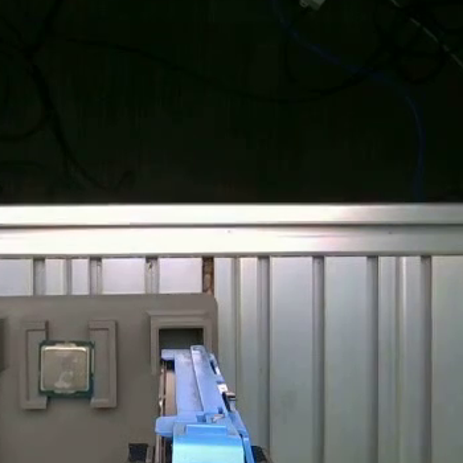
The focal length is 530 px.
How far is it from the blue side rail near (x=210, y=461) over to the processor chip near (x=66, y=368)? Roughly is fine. 24 centimeters.
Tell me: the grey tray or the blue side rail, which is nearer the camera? The blue side rail.
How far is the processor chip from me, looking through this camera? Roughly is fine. 35 centimeters.
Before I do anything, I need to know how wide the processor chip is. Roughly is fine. 4 centimeters.
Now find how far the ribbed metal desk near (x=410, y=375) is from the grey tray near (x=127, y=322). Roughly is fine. 21 centimeters.
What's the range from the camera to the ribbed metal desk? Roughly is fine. 38 centimeters.
